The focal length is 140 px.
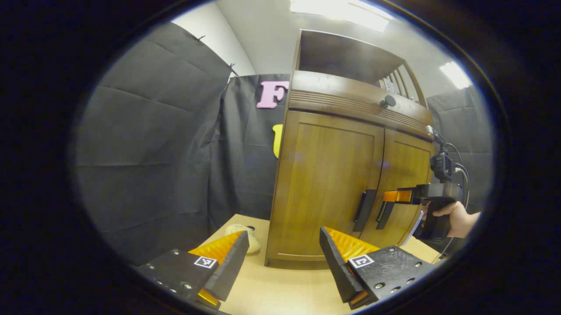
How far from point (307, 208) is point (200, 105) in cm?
104.1

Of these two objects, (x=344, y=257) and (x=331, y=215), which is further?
(x=331, y=215)

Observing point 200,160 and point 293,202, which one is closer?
point 293,202

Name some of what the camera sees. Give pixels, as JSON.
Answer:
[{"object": "light wooden counter", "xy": [271, 293]}, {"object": "double-door shoe cabinet", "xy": [346, 175]}]

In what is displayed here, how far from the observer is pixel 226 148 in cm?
102.7

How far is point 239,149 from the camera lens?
1.038m

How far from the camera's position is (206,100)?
906 millimetres

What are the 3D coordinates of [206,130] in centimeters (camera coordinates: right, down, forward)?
(-57.0, -26.1, 96.3)

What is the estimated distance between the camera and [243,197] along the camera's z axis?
41.08 inches

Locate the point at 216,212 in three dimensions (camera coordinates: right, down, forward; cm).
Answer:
(-54.2, 51.5, 102.8)

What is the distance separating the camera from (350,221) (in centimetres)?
33.4

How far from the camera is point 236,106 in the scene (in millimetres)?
1041

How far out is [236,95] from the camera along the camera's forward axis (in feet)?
3.424

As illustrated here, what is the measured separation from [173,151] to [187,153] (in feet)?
0.402

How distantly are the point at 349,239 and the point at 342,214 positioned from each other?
0.917ft

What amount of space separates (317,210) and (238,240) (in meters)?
0.273

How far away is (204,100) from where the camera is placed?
88.8cm

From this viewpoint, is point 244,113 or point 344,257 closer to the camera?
point 344,257
